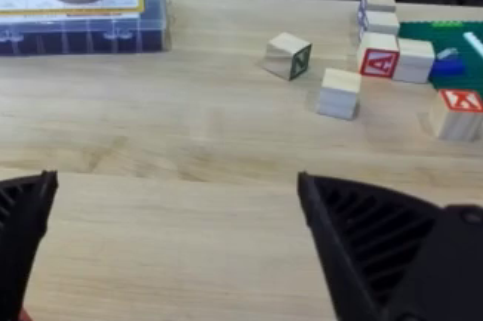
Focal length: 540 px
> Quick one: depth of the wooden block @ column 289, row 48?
The depth is 0.495 meters.
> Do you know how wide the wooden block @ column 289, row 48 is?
0.040 meters wide.
